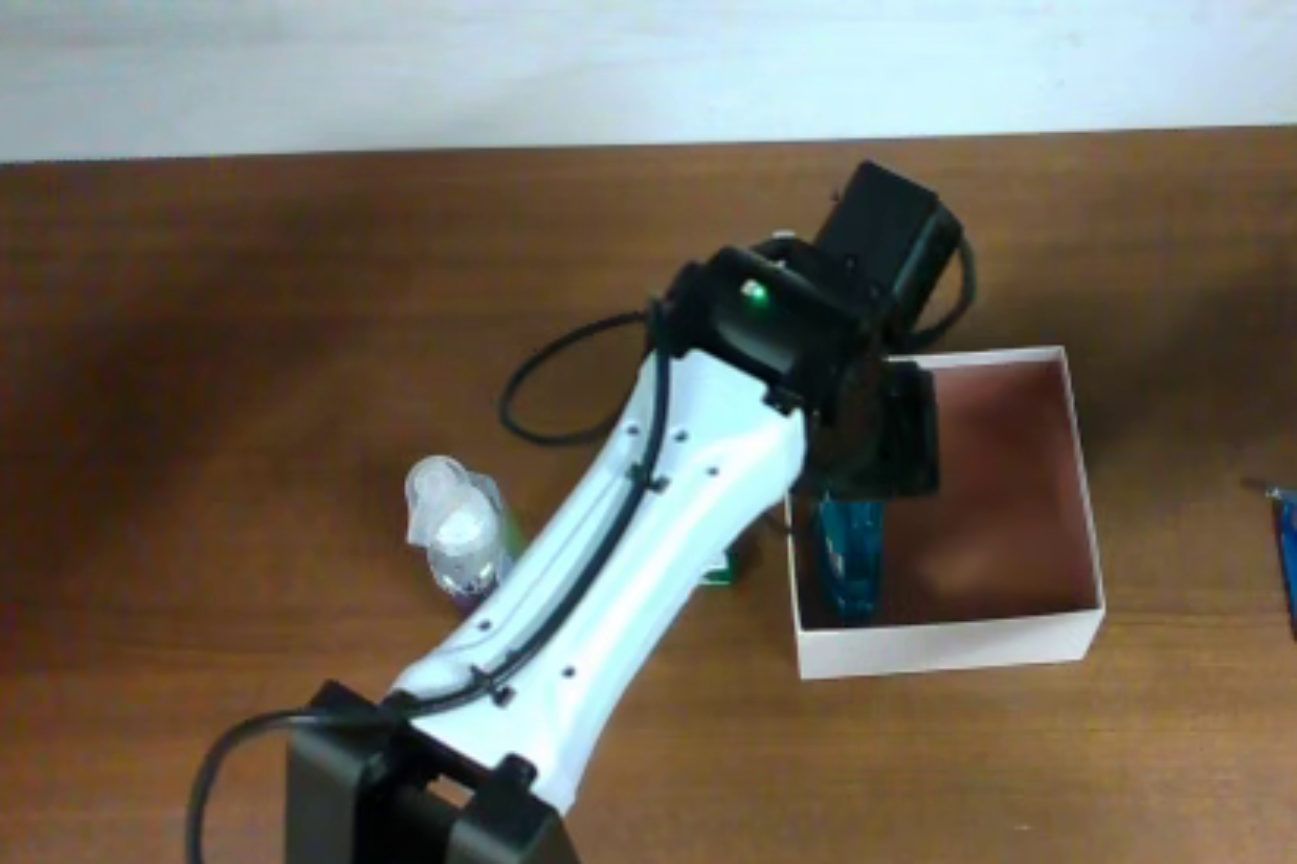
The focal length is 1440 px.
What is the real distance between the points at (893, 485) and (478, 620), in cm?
28.7
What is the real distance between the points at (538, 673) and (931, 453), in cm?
32.1
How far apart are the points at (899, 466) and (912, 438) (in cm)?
1.6
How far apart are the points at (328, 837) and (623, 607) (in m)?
0.124
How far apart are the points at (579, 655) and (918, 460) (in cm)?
28.7
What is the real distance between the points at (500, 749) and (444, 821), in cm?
7.3
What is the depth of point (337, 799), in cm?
46.7
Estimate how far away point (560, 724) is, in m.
0.473
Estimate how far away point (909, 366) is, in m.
0.732
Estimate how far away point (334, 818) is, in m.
0.474
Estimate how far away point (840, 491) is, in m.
0.728
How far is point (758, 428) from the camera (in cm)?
52.7
